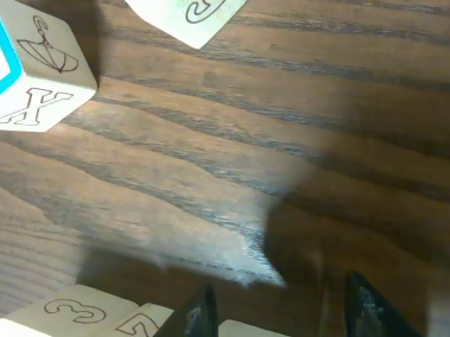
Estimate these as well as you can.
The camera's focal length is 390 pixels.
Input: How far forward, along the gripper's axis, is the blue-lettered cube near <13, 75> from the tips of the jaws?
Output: 35 mm
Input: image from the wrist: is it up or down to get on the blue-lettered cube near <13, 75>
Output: Up
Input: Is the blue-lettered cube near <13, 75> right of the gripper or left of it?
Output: Left
